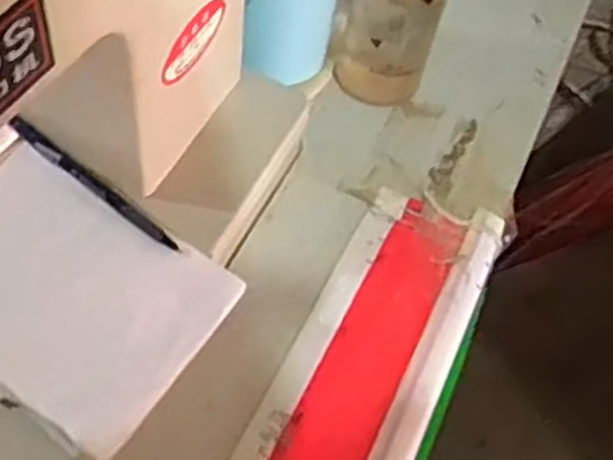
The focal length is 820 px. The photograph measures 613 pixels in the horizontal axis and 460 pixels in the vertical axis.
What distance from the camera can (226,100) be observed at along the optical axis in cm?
55.1

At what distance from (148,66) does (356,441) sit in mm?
240

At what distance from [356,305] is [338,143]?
5.24 inches

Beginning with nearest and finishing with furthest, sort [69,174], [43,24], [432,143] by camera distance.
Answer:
[43,24] → [69,174] → [432,143]

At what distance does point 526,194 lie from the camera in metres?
1.143

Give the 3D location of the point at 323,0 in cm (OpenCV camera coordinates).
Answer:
(1.2, -16.6, 58.5)

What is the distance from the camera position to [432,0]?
0.561m

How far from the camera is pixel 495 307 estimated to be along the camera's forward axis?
103.4cm

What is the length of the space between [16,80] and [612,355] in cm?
76.4

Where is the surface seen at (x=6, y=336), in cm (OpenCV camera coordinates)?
(-16.3, 5.8, 44.0)

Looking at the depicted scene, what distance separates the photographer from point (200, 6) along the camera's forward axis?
0.455 meters

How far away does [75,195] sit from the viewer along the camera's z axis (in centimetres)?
48.4

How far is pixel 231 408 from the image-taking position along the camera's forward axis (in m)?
0.497

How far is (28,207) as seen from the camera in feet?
1.570

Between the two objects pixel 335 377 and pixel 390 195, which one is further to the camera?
pixel 390 195

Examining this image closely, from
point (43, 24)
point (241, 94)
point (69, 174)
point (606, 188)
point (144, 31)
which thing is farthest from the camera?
point (606, 188)

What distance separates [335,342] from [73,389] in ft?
0.538

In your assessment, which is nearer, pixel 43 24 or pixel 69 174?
pixel 43 24

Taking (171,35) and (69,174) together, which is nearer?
(171,35)

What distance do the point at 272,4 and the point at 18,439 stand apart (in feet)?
1.093

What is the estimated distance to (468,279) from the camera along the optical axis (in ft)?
1.829

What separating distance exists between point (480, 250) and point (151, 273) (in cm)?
22.7

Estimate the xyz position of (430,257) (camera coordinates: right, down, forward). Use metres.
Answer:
(0.081, 0.017, 0.565)
